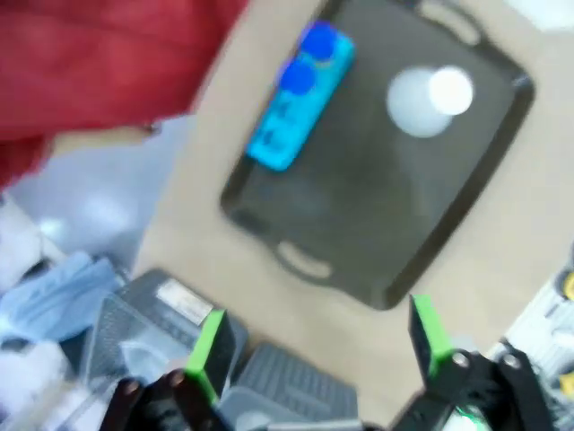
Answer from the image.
Q1. Point (504, 340) is further than point (528, 262) by how much? Use a full sentence.
A1. Depth-wise, point (504, 340) exceeds point (528, 262) by 17.4 cm.

Q2. Point (68, 386) is further than point (103, 47) by how much? Use a full sentence.
A2. Depth-wise, point (68, 386) exceeds point (103, 47) by 179.7 cm.

Q3. Point (371, 375) is further than point (462, 249) by how much? Use a full sentence.
A3. Depth-wise, point (371, 375) exceeds point (462, 249) by 8.8 cm.

Q4. Is point (167, 275) in excess of 30 cm from the lens?
A4. Yes

Q5. Determine the distance from point (103, 47) to point (68, 386). Use a full sentence.
A5. The actual distance between point (103, 47) and point (68, 386) is close to 296.6 cm.

Q6. How far apart, point to point, are point (167, 275) and point (371, 375)? Use a full sentence.
A6. From point (167, 275) to point (371, 375) it is 38.6 cm.

Q7. Please determine how far apart point (528, 262) and point (462, 249) are. Use a full sentence.
A7. From point (528, 262) to point (462, 249) it is 12.2 cm.

